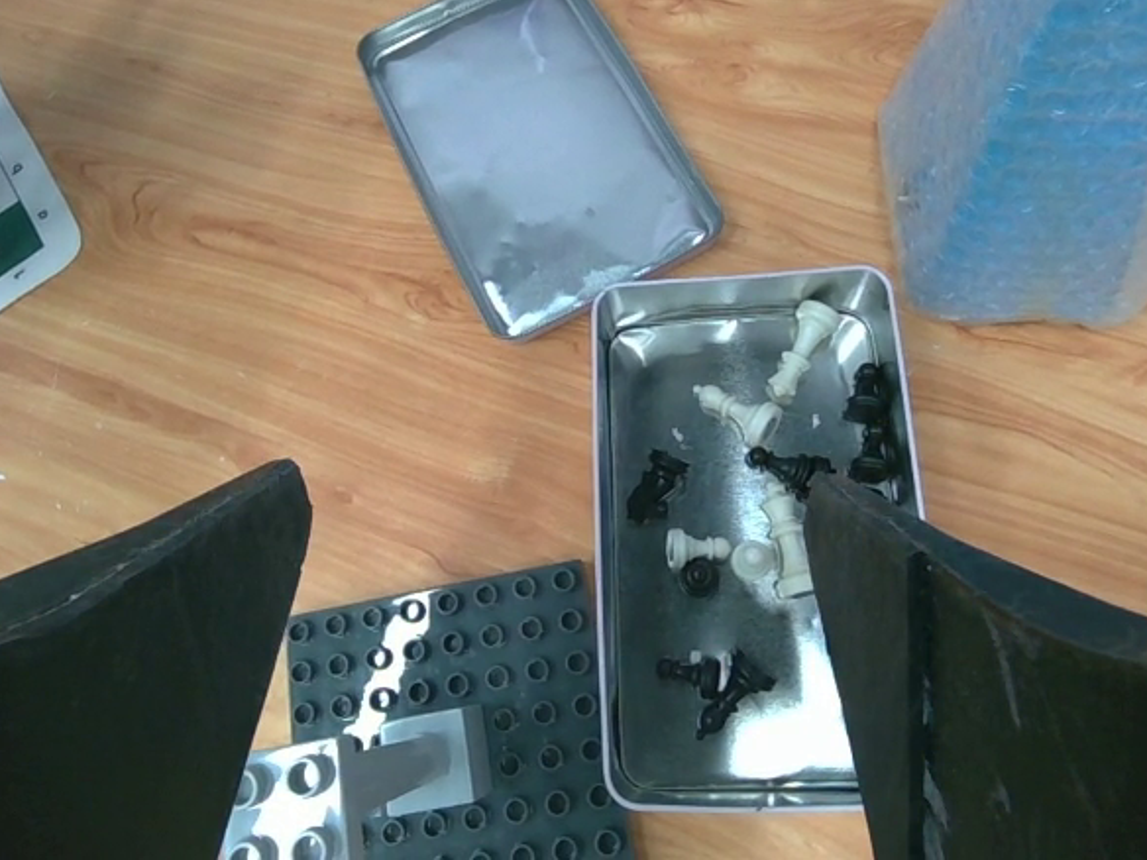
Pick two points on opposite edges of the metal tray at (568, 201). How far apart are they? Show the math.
Actual size ≈ 12.2 cm
Opposite edges: (423, 200), (644, 84)
Apparent size = √((644 - 423)² + (200 - 84)²) = 250 px
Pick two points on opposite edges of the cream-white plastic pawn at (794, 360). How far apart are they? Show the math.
Actual size ≈ 4.5 cm
Opposite edges: (774, 401), (823, 304)
Apparent size = √((823 - 774)² + (401 - 304)²) = 109 px
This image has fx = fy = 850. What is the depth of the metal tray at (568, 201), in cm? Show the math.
Depth = focal length × actual size / apparent size = 850 × 12.2 / 250 = 41.5 cm
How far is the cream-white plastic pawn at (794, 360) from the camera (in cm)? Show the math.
Depth = focal length × actual size / apparent size = 850 × 4.5 / 109 = 35.1 cm
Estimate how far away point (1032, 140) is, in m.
0.265
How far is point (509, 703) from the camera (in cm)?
33.0
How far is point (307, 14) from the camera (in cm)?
46.4
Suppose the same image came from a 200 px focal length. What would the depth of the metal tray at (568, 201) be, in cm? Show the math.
Depth = focal length × actual size / apparent size = 200 × 12.2 / 250 = 9.8 cm
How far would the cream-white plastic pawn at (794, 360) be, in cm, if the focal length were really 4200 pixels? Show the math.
Depth = focal length × actual size / apparent size = 4200 × 4.5 / 109 = 173.4 cm
